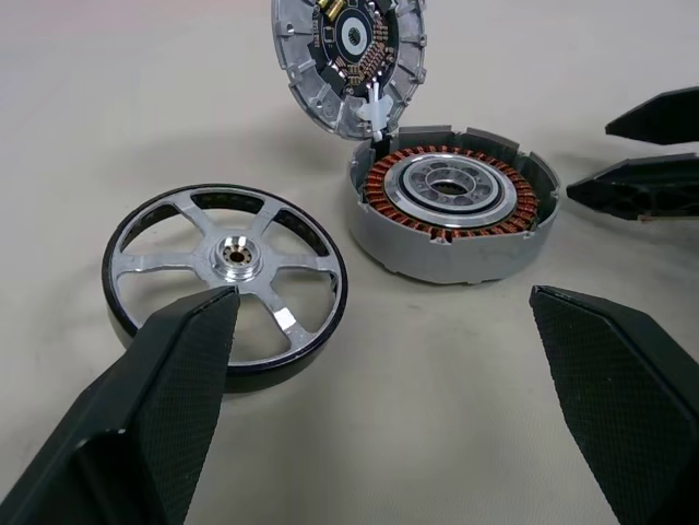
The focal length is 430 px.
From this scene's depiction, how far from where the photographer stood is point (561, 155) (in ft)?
0.839

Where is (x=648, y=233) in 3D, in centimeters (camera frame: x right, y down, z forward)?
(14.3, -1.5, 20.7)

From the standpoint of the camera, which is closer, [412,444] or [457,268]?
[412,444]

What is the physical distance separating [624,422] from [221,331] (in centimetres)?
7.6

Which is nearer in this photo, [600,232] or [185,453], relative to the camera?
[185,453]

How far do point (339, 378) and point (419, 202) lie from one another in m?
0.083

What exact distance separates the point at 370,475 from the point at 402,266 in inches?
3.24

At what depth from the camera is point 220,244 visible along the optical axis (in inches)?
5.93

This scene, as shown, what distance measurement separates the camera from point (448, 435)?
5.12 inches

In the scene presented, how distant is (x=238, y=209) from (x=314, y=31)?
0.083m

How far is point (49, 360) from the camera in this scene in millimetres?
146

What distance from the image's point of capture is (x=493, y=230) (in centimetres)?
17.6

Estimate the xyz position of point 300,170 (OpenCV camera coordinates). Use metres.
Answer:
(-0.027, -0.052, 0.236)

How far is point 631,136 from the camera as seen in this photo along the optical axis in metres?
0.241

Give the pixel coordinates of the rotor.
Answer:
[224,279]

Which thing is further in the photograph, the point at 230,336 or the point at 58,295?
the point at 58,295

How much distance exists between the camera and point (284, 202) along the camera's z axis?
0.181 m

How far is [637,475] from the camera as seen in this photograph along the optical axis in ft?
0.222
